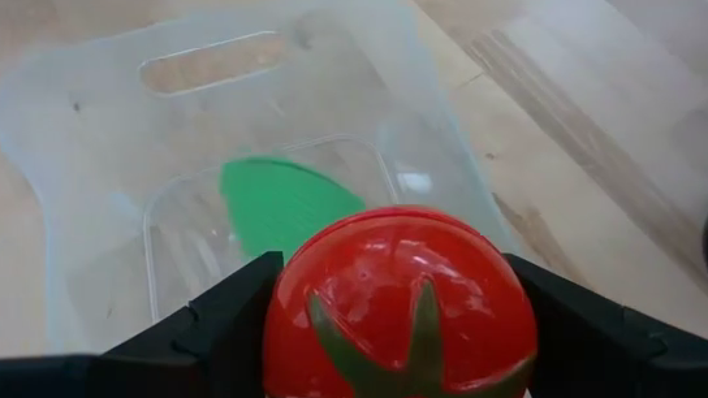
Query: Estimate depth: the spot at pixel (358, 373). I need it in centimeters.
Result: 6.7 cm
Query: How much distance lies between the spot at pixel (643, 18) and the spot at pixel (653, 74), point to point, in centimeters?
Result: 4.1 cm
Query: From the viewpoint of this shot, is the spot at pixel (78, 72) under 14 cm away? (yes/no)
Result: No
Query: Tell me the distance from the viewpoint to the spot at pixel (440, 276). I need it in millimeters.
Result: 70 mm
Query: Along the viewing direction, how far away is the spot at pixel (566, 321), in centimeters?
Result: 7.6 cm
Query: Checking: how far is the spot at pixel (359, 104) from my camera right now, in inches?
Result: 8.9 in
